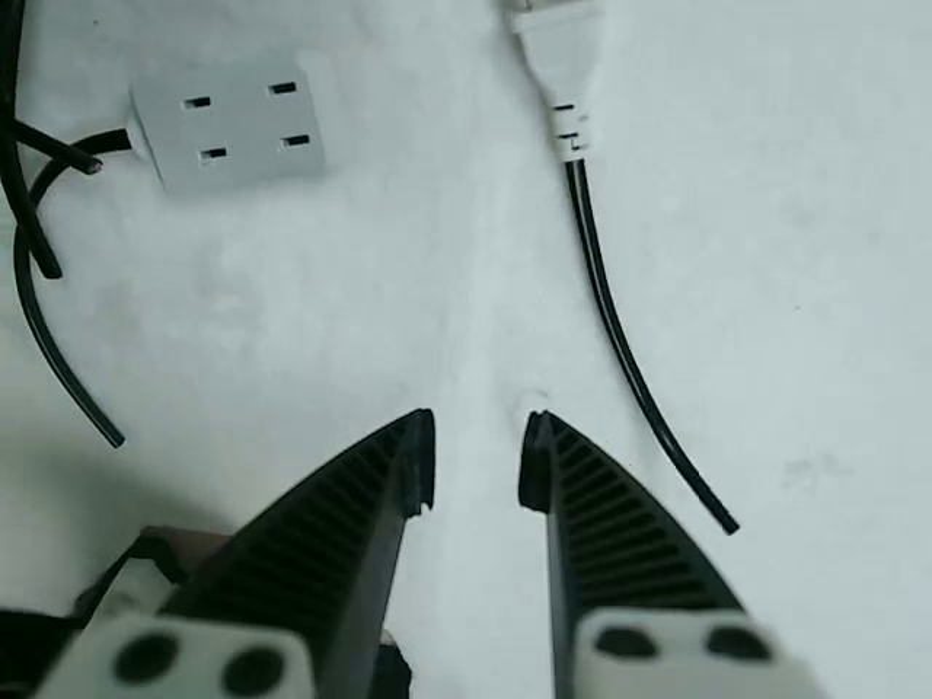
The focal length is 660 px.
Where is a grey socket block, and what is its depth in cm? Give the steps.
Location: (233, 124)
Opposite edges: (145, 141), (313, 110)
Size in pixels = √((313 − 145)² + (141 − 110)²) = 171 px
Real size ≈ 4.3 cm
Distance = focal length × real size ÷ size in pixels = 660 × 4.3 ÷ 171 = 16.6 cm
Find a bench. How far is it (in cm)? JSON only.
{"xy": [816, 219], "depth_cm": 18.3}
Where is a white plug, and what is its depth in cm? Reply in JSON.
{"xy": [561, 66], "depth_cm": 16.8}
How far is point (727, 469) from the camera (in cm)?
22.4
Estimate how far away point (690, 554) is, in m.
0.092
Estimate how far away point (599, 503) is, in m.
0.104
